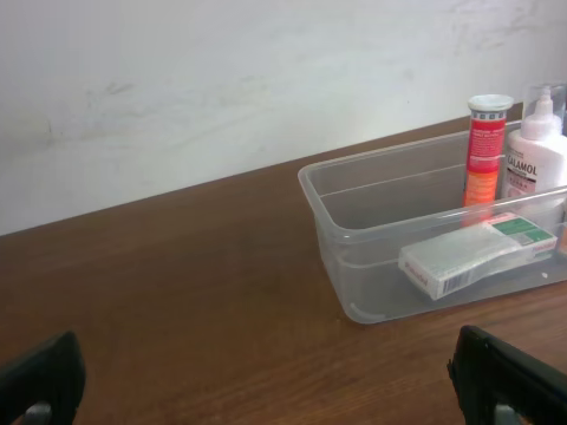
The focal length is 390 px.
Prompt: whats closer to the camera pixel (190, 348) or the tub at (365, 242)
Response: Closer: the tub at (365, 242)

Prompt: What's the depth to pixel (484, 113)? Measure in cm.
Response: Approximately 33.0 cm.

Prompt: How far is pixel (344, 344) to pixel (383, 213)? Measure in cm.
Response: The distance is about 15.6 cm.

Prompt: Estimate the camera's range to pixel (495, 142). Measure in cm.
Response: Roughly 34.4 cm from the viewpoint.

